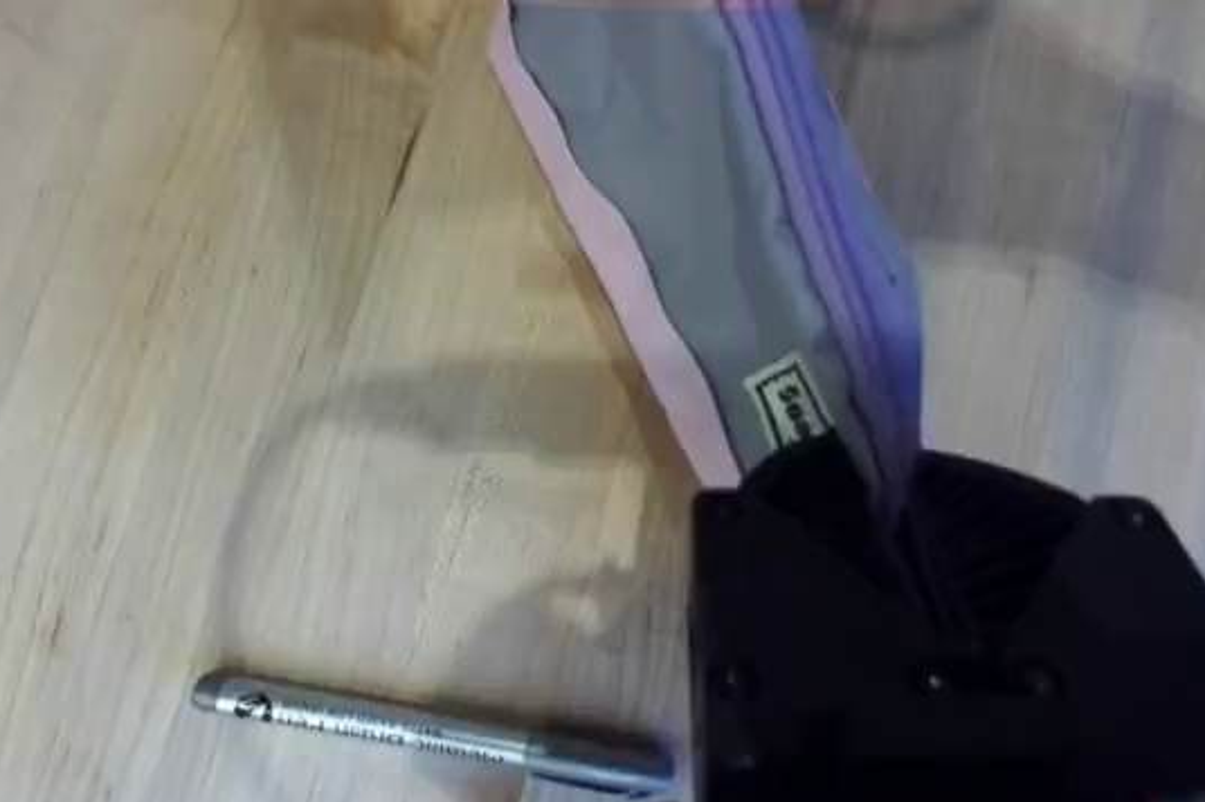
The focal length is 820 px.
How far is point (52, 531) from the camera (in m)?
0.25
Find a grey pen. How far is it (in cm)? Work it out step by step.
Position in the image: (617, 767)
Edge pixels: (195, 692), (671, 776)
Apparent size = √((671 − 195)² + (776 − 692)²) = 483 px
Physical size ≈ 14.1 cm
Depth = focal length × physical size / apparent size = 820 × 14.1 / 483 = 23.9 cm
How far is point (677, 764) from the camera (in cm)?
25.3
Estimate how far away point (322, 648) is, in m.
0.25
